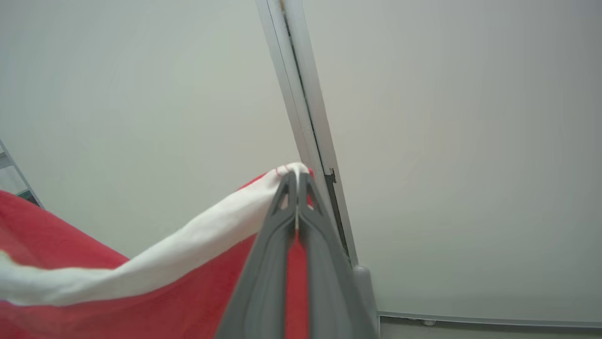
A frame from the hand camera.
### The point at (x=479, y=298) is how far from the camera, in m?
0.53 m

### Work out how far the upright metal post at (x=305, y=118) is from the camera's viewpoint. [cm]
47 cm

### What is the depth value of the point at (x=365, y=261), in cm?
57 cm

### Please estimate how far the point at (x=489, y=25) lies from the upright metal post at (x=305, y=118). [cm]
33 cm

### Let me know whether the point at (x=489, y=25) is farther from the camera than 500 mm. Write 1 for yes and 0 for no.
0

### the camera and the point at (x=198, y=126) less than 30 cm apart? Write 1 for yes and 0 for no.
0

